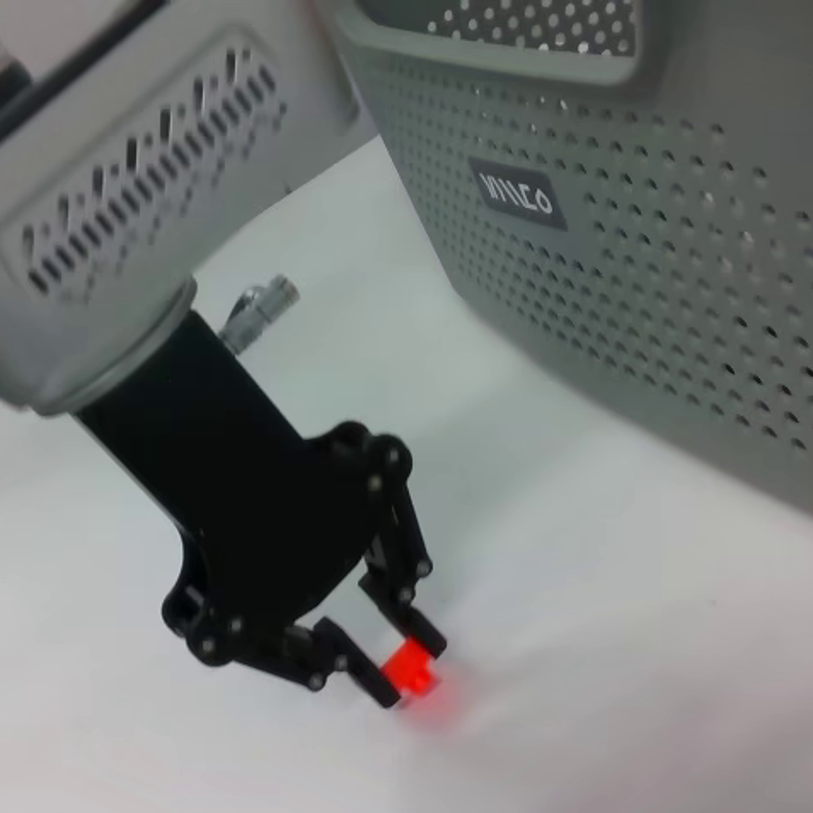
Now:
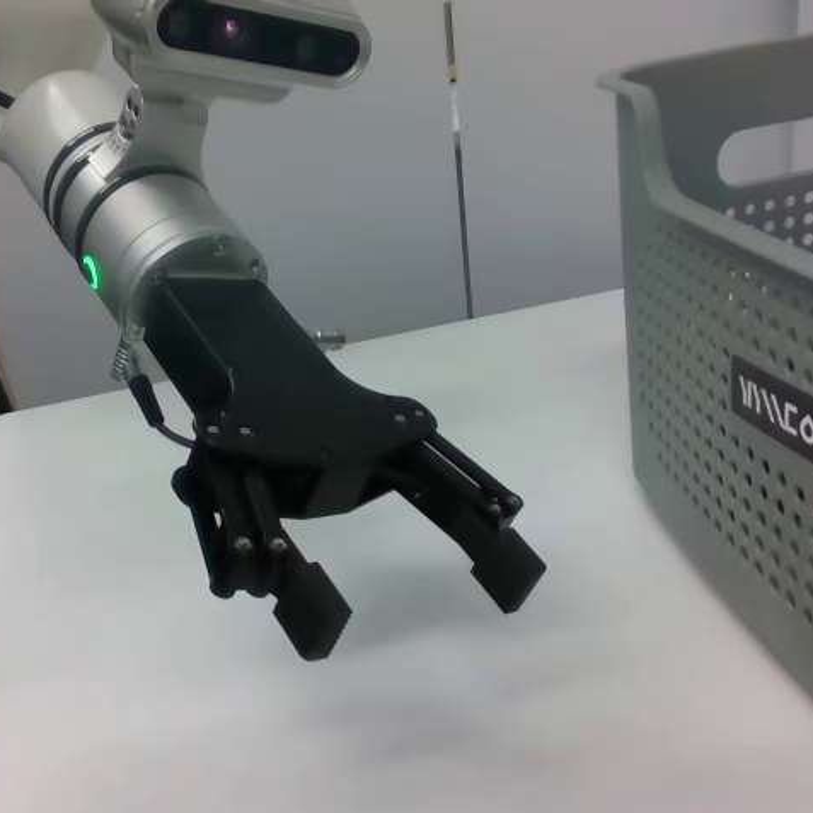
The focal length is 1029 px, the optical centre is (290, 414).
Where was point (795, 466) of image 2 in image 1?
[547, 236]
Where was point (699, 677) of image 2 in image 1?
[548, 449]
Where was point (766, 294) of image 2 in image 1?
[465, 93]
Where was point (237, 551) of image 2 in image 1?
moved
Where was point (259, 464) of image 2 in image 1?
moved
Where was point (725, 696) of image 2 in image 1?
[572, 456]
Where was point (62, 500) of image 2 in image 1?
out of view
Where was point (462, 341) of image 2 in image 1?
[282, 223]
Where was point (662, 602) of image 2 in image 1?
[504, 396]
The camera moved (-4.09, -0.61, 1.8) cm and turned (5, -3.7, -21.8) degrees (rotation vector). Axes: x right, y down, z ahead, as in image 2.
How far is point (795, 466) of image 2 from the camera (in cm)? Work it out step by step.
Same point in image 1: (547, 236)
Lens distortion: small
With the camera's turn undone = (547, 236) rotated by (-5, 3.7, 21.8) degrees = (647, 444)
Parallax in x = 647 − 795 = -148 px
Pixels from centre = 647 − 290 = 357 px
Depth = (focal length × move right − pixels from centre × move ahead) ÷ parallax = (1029 × (-4.09) − 357 × 1.8) ÷ (-148) = (-4208.61 − 642.6) ÷ (-148) = -4851.21 ÷ (-148) = 32.8 cm
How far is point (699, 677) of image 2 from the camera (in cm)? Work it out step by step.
Same point in image 1: (548, 449)
Lens distortion: small
With the camera's turn undone = (548, 449) rotated by (-5, 3.7, 21.8) degrees = (572, 648)
Parallax in x = 572 − 699 = -127 px
Pixels from centre = 572 − 290 = 282 px
Depth = (focal length × move right − pixels from centre × move ahead) ÷ parallax = (1029 × (-4.09) − 282 × 1.8) ÷ (-127) = (-4208.61 − 507.6) ÷ (-127) = -4716.21 ÷ (-127) = 37.1 cm
